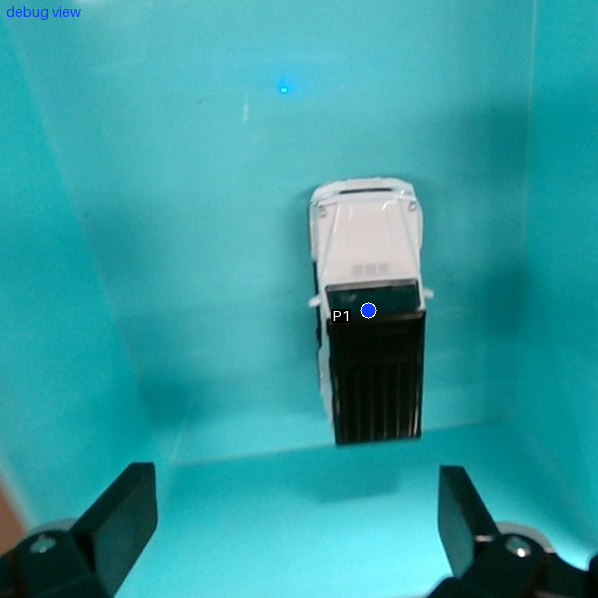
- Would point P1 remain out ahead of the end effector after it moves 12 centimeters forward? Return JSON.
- {"value": false}
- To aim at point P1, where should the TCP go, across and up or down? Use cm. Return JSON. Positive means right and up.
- {"right_cm": 2.6, "up_cm": 5.0}
